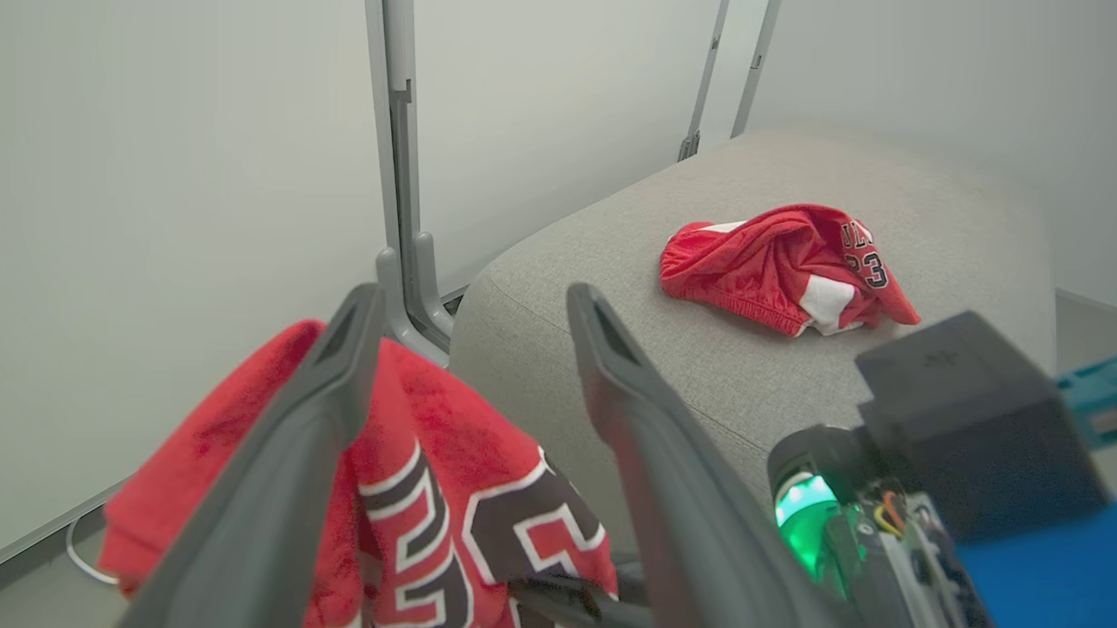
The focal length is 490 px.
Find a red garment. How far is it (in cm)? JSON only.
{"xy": [790, 269], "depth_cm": 42.6}
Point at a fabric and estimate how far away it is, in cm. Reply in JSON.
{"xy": [763, 383], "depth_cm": 41.2}
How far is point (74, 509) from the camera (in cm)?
59.6
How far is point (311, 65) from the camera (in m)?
0.61
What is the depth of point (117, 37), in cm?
45.5
